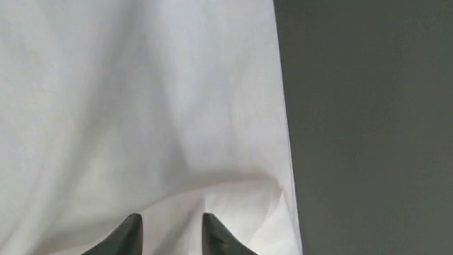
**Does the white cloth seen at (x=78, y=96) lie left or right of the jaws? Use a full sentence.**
For alignment with the white cloth, the direction of travel is left.

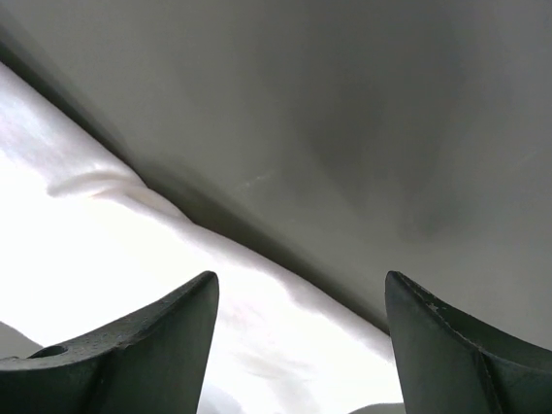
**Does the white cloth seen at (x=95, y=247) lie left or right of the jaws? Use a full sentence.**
For alignment with the white cloth, the direction of travel is left.

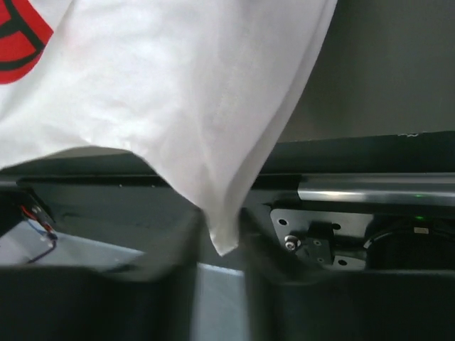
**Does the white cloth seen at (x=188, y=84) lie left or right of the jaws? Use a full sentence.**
For alignment with the white cloth, the direction of travel is left.

